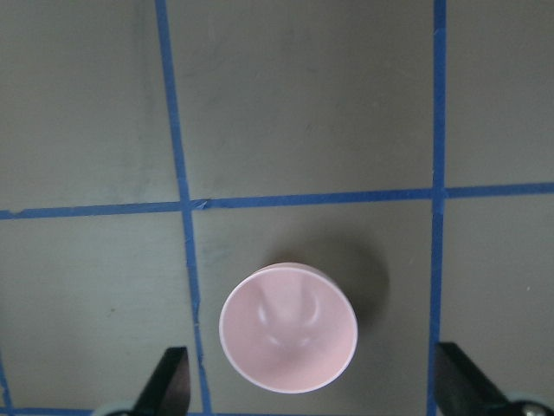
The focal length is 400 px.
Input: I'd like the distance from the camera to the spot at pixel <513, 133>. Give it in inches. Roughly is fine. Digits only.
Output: 13
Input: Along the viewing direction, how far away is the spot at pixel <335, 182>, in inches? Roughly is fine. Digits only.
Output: 14
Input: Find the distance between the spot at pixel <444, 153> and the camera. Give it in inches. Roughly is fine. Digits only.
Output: 14
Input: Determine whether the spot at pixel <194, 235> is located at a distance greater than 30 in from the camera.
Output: No
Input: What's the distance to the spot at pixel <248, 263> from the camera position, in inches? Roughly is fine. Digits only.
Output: 16
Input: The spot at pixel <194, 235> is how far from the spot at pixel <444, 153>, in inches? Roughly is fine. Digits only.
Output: 10
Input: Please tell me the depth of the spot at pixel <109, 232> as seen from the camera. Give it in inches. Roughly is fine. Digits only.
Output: 16
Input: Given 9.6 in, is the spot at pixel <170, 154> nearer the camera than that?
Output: No
